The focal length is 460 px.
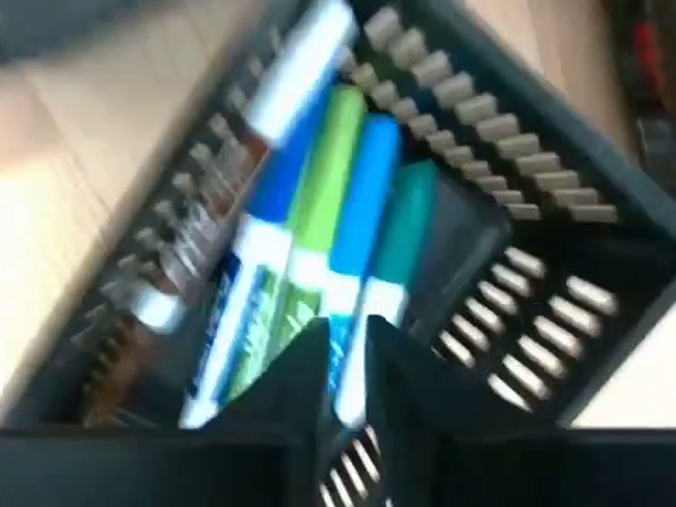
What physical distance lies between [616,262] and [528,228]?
0.03 meters

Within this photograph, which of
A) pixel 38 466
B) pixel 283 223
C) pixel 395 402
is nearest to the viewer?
pixel 38 466

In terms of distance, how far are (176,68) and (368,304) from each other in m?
0.09

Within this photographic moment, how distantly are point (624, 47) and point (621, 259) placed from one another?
71mm

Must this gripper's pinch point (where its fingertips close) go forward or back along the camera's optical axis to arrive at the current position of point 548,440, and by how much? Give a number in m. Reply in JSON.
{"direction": "back", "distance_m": 0.070}

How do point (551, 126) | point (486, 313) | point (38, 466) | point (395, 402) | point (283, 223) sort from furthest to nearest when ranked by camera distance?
point (486, 313)
point (283, 223)
point (551, 126)
point (395, 402)
point (38, 466)

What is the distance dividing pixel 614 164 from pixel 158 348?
0.417ft

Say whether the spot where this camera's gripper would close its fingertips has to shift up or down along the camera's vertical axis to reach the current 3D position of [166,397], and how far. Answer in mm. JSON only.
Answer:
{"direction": "down", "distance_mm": 27}

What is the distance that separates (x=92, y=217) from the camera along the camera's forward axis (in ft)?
0.42

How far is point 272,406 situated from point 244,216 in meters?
0.07

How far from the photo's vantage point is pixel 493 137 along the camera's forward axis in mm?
115

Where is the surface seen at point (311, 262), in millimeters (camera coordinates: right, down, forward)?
(-7, 3, 126)

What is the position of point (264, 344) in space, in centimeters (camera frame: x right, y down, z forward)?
(-2.1, 2.6, 12.7)

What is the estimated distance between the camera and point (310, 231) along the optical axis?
4.86 inches

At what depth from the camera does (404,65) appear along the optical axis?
0.11m

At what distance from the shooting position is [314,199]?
12.2 centimetres

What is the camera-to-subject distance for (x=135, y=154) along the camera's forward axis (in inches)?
5.02

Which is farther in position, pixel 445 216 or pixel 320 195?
pixel 445 216

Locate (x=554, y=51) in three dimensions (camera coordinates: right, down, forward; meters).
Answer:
(0.065, -0.061, 0.144)

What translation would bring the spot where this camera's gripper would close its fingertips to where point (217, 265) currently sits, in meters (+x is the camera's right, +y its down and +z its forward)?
(-0.036, -0.016, 0.019)

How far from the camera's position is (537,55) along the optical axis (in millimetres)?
143

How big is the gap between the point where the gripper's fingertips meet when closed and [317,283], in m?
0.02

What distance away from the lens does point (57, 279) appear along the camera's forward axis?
13.1cm

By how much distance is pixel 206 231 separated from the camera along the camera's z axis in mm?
119

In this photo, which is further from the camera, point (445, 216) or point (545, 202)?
point (445, 216)

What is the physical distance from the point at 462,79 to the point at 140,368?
0.12m

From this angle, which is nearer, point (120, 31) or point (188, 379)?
point (120, 31)
